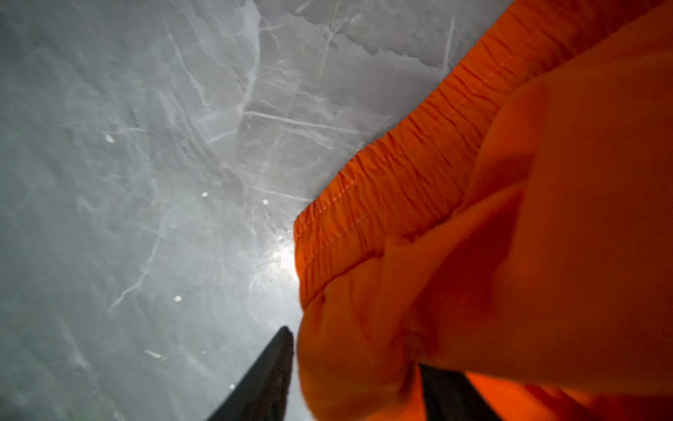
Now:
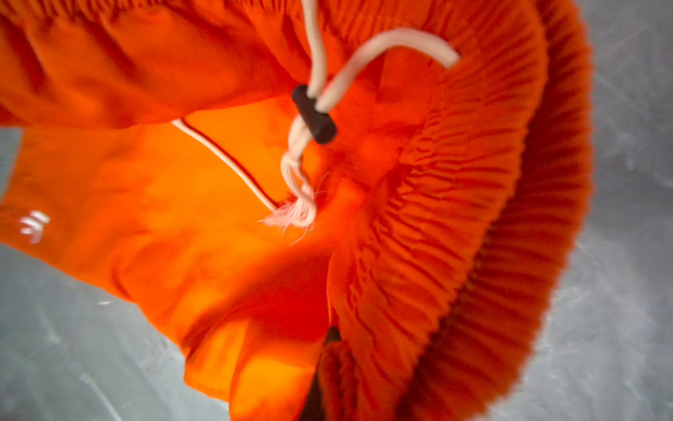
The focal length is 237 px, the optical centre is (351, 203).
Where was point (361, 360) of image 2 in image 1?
moved
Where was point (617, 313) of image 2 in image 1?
out of view
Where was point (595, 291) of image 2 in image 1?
out of view
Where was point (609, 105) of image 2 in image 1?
out of view
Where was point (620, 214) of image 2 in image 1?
out of view
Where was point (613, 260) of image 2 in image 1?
out of view
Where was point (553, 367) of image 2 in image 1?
out of view
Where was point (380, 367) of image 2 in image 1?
moved
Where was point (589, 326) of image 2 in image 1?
out of view
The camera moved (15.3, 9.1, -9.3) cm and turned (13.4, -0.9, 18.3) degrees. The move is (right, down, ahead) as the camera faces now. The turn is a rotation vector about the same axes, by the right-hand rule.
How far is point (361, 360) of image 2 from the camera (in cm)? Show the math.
Same point in image 1: it moved, so can't triangulate
Estimated depth ≈ 6.8 cm
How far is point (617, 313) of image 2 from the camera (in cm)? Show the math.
Same point in image 1: out of view, so can't triangulate
Estimated depth ≈ 17.4 cm
